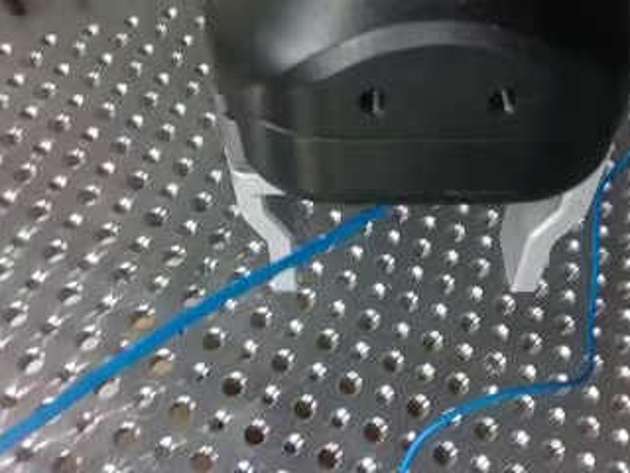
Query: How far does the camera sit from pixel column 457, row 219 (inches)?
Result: Roughly 11.0 inches from the viewpoint.
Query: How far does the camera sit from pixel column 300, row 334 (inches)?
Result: Roughly 9.5 inches from the viewpoint.
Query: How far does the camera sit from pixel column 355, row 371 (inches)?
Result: Roughly 9.3 inches from the viewpoint.
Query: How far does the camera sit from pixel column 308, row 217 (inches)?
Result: Roughly 10.6 inches from the viewpoint.
